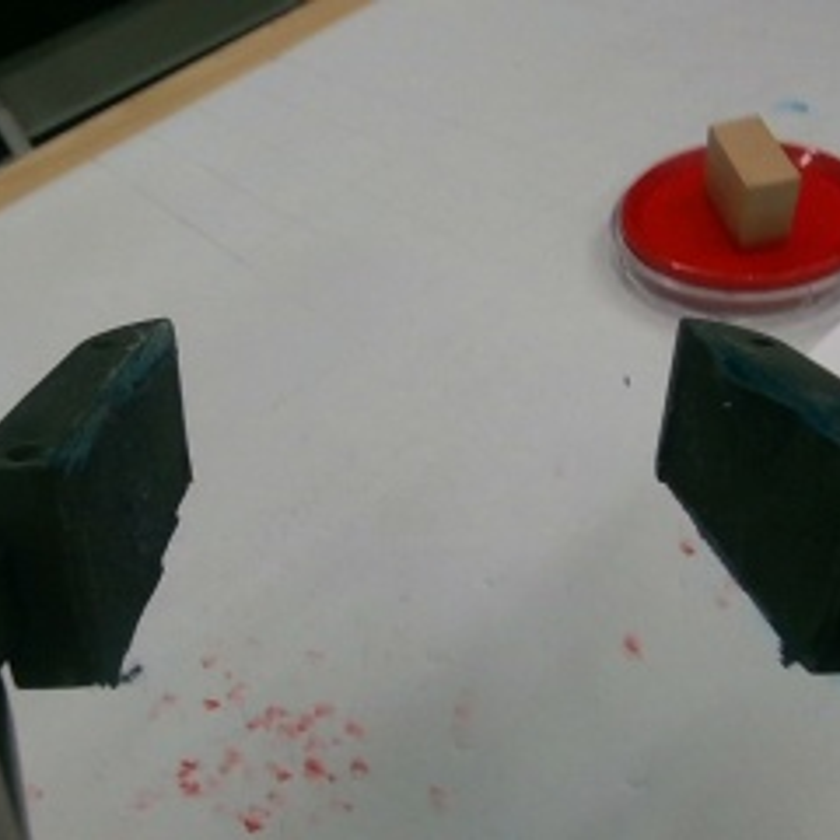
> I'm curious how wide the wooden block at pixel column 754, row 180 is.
2.4 cm
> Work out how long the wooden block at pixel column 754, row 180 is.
3.9 cm
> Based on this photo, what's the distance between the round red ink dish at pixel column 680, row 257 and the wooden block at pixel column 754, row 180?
3.0 cm
